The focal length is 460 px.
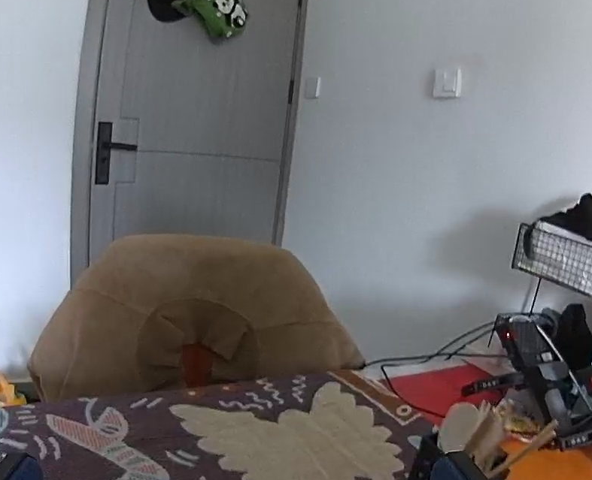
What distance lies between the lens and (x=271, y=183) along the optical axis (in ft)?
6.457

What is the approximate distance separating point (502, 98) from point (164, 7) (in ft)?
3.959

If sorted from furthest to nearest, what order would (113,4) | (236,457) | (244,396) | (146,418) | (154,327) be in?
1. (113,4)
2. (154,327)
3. (244,396)
4. (146,418)
5. (236,457)

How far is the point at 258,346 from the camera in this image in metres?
0.799

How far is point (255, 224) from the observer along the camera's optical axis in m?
1.976

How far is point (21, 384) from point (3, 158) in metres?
0.896

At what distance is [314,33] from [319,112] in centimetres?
36.0

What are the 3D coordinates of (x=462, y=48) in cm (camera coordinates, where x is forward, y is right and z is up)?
(115.8, 47.0, 54.4)

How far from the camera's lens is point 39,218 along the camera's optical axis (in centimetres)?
150.9

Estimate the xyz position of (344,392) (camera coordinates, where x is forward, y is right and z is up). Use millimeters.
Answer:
(665, 77, -225)

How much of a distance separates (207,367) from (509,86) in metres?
0.969

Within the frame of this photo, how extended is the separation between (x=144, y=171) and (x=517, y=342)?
4.708ft

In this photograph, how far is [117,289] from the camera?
75.4 centimetres

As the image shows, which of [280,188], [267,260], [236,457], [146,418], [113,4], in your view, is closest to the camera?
[236,457]

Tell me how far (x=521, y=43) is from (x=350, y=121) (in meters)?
0.731

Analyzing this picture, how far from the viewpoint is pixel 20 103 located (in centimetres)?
138.7

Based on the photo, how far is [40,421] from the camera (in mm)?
459

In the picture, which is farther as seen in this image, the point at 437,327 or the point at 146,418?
the point at 437,327

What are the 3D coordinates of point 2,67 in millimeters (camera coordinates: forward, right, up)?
(1322, -991, 661)

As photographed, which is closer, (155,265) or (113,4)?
(155,265)

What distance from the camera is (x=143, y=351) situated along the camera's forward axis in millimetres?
754

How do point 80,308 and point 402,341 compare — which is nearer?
point 80,308

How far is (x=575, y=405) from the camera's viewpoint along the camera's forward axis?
609 mm
